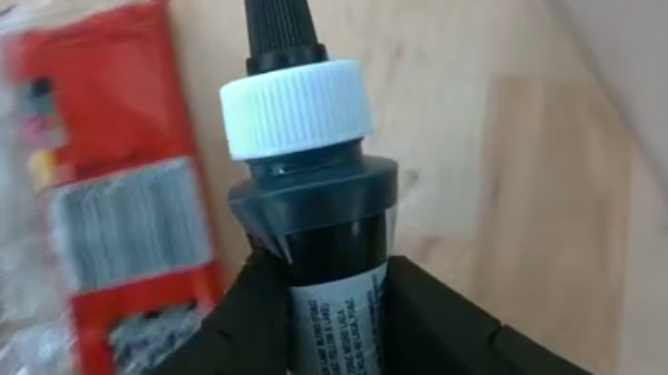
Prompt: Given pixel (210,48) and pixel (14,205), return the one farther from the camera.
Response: It's pixel (210,48).

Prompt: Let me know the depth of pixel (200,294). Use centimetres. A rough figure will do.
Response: Looks like 14 cm.

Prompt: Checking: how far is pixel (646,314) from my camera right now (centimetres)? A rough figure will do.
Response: Close to 16 cm.

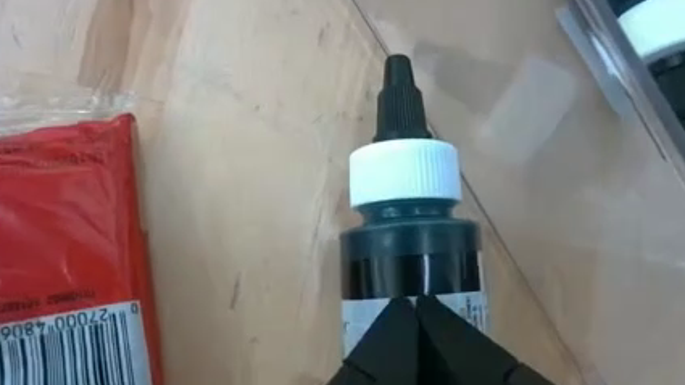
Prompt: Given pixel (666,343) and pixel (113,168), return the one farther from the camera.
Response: It's pixel (666,343).

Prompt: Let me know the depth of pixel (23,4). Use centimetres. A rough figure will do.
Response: Looks like 13 cm.

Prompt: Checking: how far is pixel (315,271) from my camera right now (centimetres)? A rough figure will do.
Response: Close to 13 cm.

